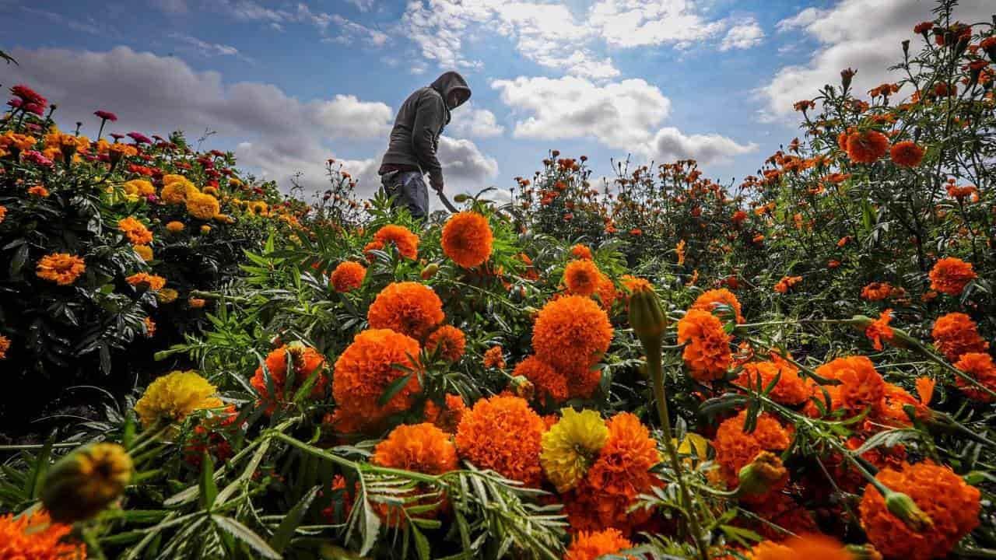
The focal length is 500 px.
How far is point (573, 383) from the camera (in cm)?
51.3
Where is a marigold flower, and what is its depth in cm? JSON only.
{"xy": [616, 479], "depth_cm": 37.1}
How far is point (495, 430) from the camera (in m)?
0.39
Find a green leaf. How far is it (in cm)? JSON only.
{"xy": [245, 536], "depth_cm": 27.7}
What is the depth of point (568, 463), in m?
0.38
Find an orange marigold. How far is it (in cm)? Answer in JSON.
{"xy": [931, 502], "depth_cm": 31.0}
